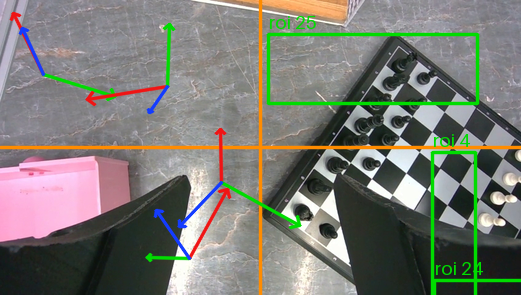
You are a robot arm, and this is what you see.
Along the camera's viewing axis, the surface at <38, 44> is 29.9cm out.
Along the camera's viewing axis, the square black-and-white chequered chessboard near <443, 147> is 32.3cm out.
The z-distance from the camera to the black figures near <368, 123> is 30.6cm.
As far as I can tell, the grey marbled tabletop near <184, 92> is 31.1cm from the camera.
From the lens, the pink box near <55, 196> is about 28.2cm away.
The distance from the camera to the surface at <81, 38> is 30.5cm.
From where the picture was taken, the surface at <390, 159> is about 31.3cm away.
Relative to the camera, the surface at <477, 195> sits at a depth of 32.2cm.
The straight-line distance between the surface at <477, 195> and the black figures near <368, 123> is 16.7cm.
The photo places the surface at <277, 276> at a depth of 30.3cm.
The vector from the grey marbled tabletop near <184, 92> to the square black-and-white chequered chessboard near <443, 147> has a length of 32.0cm.
